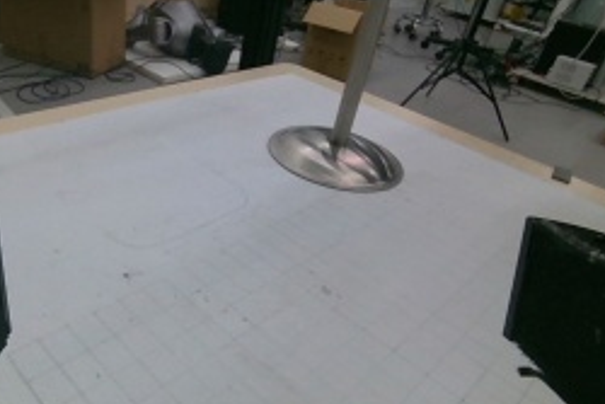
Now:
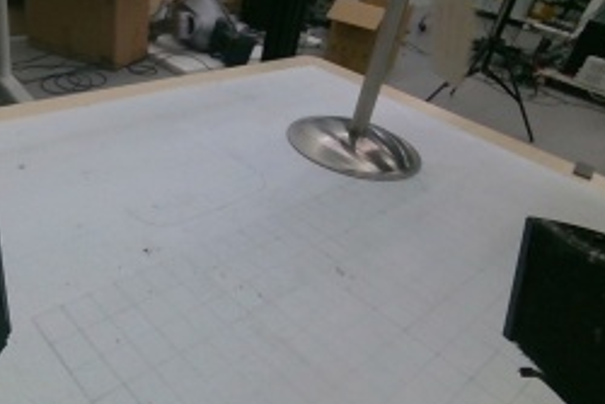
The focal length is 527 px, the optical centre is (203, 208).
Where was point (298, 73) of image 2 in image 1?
[277, 82]
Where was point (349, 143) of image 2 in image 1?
[331, 154]
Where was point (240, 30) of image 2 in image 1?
[217, 35]
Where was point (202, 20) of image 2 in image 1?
[178, 26]
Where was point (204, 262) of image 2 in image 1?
[186, 286]
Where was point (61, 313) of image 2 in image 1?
[38, 347]
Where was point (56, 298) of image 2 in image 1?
[33, 331]
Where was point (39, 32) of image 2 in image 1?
[14, 41]
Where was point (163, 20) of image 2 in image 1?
[140, 26]
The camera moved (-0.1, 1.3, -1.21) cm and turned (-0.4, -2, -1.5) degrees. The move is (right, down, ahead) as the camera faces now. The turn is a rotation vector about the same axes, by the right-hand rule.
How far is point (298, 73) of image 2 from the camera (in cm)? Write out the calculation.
Match in image 1: (277, 82)
Lens distortion: small
Corrected for the turn = (277, 82) rotated by (0.4, 2, 1.5) degrees = (299, 80)
Disparity in y = 80 - 73 = 7 px, too small to triangulate
Depth ≈ 79.1 cm
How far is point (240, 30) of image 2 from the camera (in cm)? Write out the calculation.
Match in image 1: (217, 35)
Lens distortion: small
Corrected for the turn = (217, 35) rotated by (0.4, 2, 1.5) degrees = (240, 31)
Disparity in y = 31 - 30 = 1 px, too small to triangulate
Depth ≈ 263.1 cm
